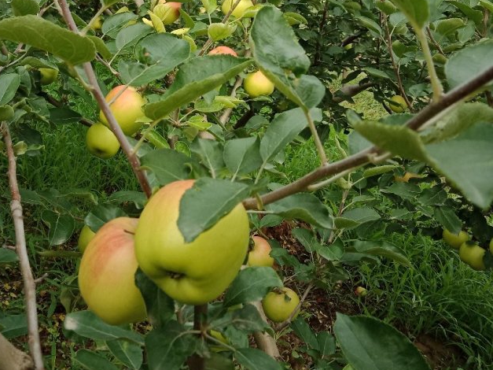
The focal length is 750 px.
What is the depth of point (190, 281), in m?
0.473
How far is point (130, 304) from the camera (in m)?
0.568
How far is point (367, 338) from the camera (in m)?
0.527
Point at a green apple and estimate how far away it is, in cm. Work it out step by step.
Pixel: (193, 257)
Edges: (141, 216), (233, 277)
Span in the image = sqrt((233 - 141)**2 + (277 - 216)**2) = 110 px
Real span ~ 7.1 cm
Depth = focal length * real span / span in the image = 750 * 7.1 / 110 = 48.4 cm
